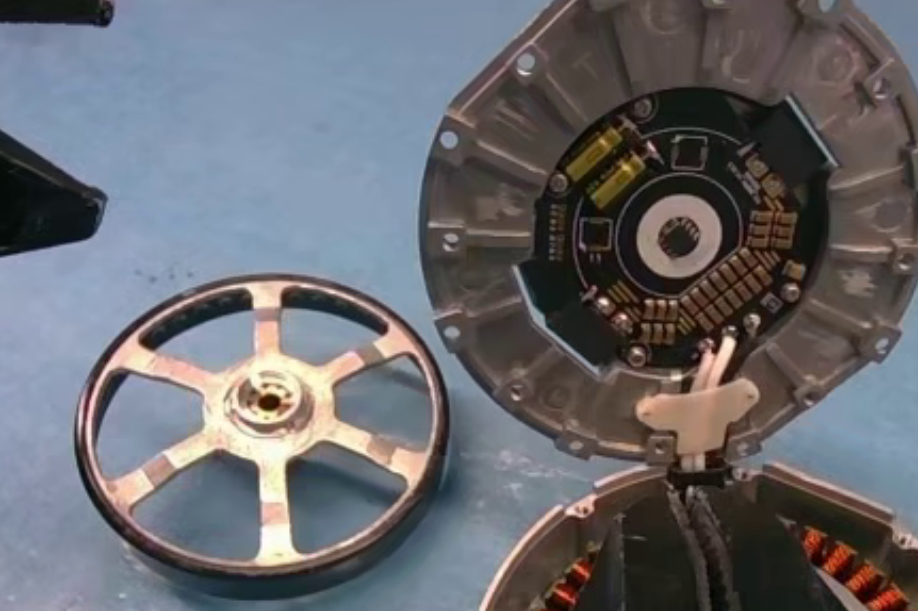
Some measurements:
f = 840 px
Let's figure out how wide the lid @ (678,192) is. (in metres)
~0.092 metres

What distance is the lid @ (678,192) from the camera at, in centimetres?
~15.0 centimetres

